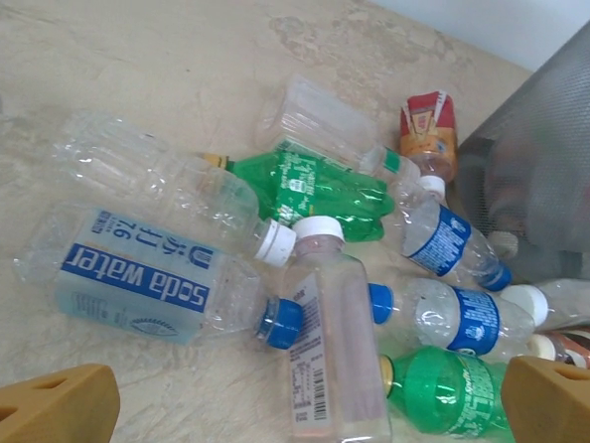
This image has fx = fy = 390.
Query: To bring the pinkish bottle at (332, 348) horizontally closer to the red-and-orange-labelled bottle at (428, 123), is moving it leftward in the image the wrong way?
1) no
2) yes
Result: 2) yes
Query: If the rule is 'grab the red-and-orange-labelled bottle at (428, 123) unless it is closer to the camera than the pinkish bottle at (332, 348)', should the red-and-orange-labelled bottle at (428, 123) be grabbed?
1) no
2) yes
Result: 2) yes
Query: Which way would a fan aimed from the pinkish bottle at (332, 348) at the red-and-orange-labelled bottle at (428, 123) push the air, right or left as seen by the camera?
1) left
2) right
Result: 2) right
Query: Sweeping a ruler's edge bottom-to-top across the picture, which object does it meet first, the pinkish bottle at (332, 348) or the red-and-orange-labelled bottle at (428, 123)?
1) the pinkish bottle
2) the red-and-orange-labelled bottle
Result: 1) the pinkish bottle
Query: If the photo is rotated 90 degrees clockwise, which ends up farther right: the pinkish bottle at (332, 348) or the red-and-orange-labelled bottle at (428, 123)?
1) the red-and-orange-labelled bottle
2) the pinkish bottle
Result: 1) the red-and-orange-labelled bottle
